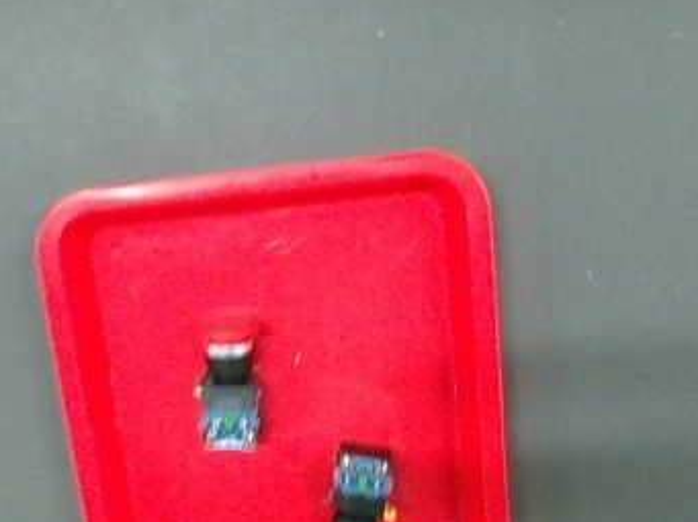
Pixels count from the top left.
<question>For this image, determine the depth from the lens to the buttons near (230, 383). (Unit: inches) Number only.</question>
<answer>18.4</answer>
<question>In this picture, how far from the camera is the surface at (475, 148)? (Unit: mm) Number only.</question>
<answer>484</answer>
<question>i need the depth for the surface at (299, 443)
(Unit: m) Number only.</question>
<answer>0.502</answer>
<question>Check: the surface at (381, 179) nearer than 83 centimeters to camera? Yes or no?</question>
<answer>Yes.</answer>
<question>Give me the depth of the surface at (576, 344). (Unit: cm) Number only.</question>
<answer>49.6</answer>
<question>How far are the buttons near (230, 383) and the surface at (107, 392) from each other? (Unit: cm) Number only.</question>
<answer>8.7</answer>
